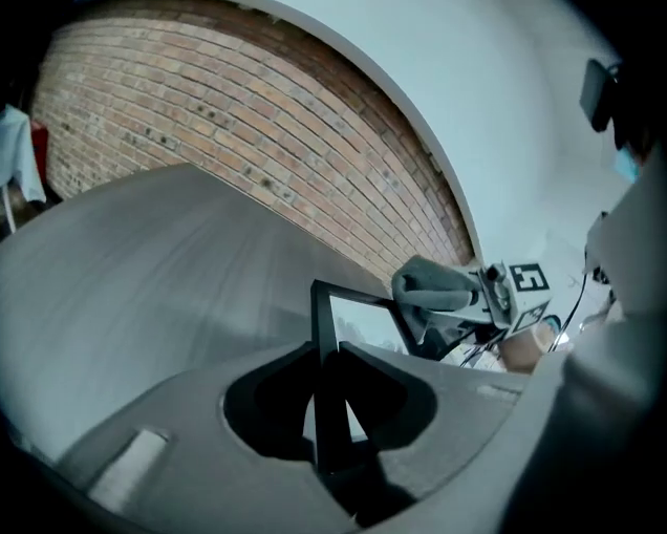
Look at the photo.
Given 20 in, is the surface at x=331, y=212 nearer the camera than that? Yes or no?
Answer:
No.
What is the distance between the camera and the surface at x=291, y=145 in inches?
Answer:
~20 in.
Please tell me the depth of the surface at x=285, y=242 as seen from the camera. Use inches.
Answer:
~21 in.
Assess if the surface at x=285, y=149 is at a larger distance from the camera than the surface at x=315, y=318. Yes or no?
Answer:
Yes.
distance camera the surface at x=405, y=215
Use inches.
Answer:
~32 in.
